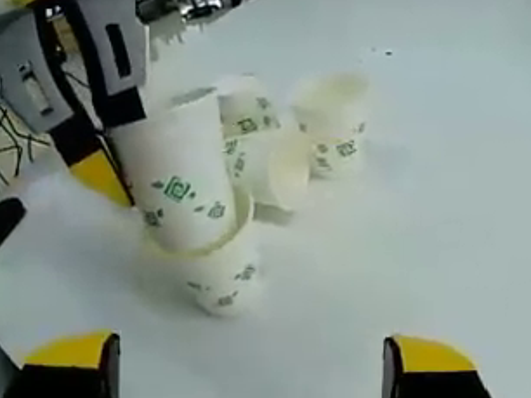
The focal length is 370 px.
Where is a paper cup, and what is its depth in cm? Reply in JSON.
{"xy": [170, 152], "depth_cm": 17.7}
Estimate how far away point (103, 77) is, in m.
0.16
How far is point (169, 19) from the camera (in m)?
4.70
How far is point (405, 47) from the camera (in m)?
0.55
